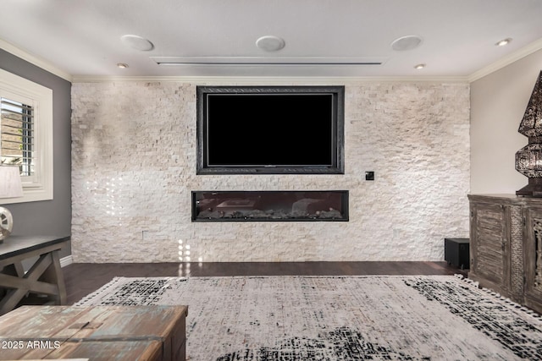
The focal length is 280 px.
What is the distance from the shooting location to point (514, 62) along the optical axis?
10.6 ft

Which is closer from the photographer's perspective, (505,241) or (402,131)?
(505,241)

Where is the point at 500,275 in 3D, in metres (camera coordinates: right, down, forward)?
(2.28, 0.94, 2.75)

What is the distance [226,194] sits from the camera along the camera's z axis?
4.05m

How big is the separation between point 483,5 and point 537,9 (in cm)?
50

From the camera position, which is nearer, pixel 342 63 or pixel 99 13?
pixel 99 13

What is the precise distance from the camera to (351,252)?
156 inches

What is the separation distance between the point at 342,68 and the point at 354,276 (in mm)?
2617

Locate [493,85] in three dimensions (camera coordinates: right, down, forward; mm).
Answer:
(2833, -1209, 3537)

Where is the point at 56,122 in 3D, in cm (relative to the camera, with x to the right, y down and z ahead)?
(-283, -77, 365)

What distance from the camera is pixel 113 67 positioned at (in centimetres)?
357

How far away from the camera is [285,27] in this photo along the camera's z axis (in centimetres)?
263

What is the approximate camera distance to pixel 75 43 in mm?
2943

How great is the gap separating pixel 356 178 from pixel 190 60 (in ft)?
8.85

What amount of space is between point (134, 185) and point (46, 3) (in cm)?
224

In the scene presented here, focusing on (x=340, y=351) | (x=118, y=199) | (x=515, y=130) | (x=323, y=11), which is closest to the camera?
(x=340, y=351)

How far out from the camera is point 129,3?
227 centimetres

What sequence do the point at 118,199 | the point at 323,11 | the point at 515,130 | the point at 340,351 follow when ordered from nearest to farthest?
the point at 340,351 → the point at 323,11 → the point at 515,130 → the point at 118,199

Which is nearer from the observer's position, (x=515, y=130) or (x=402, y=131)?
(x=515, y=130)

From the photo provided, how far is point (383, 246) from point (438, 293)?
1.20 m

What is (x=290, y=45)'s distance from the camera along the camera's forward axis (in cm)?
298

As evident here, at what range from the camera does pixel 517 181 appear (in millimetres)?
3180

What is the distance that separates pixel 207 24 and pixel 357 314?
115 inches
